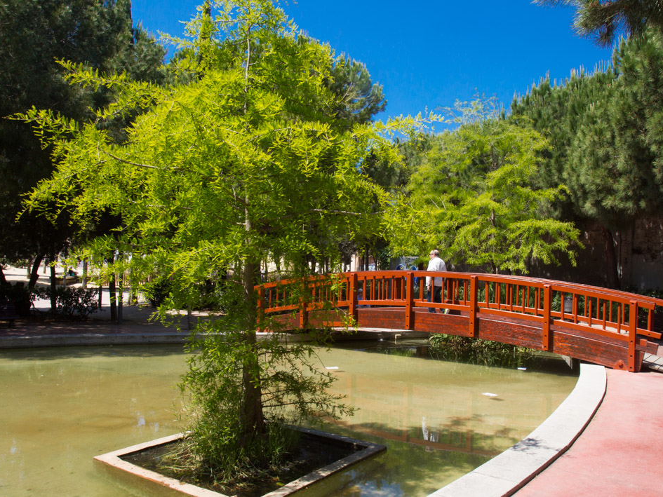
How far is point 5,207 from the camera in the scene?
17.4 m

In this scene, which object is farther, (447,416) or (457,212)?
(457,212)

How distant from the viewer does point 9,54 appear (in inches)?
526

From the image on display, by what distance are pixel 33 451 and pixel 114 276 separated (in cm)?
224

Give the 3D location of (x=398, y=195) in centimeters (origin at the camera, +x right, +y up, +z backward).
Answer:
(65, 51, -556)

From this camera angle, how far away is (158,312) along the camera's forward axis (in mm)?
4862

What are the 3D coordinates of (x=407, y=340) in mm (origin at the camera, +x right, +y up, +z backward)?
(2032, -2456, -15454)

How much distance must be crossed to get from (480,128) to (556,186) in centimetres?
313

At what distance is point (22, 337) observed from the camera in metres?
12.4

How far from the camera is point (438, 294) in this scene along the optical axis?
46.4 ft

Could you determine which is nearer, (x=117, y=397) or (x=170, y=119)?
(x=170, y=119)

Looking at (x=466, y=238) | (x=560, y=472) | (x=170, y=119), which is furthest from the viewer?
(x=466, y=238)

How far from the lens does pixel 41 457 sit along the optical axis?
5956 millimetres

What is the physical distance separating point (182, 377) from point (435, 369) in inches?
276

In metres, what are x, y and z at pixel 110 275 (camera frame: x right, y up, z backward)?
(-1.85, -0.22, -4.99)

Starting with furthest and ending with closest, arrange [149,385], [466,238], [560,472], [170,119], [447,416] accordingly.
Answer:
1. [466,238]
2. [149,385]
3. [447,416]
4. [170,119]
5. [560,472]

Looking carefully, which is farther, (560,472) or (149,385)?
(149,385)

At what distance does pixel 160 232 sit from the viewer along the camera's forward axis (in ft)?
17.7

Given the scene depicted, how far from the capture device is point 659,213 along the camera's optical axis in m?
12.3

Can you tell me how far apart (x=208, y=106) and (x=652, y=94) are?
1012 centimetres

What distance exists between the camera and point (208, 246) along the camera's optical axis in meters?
4.69

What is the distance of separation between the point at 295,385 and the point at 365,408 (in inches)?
110

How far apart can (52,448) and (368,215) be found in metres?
4.13
